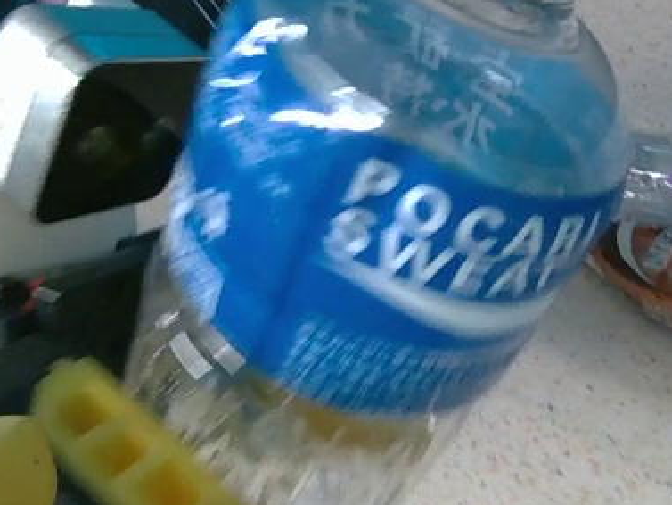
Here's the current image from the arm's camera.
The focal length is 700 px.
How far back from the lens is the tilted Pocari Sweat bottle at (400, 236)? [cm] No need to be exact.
about 9 centimeters
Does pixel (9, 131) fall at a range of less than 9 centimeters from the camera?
no
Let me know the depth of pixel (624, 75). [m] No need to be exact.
about 0.54 meters
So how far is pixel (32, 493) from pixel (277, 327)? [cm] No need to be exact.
about 4 centimeters
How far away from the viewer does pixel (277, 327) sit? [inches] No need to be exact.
about 4 inches
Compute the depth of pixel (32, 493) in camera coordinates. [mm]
about 95 millimeters
